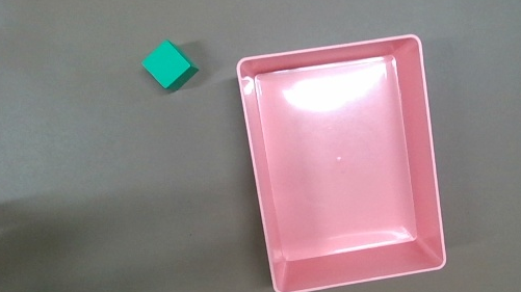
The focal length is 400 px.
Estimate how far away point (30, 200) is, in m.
0.611
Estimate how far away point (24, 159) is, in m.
0.604
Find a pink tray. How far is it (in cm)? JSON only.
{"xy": [338, 120], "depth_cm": 62.1}
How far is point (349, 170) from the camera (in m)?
0.631
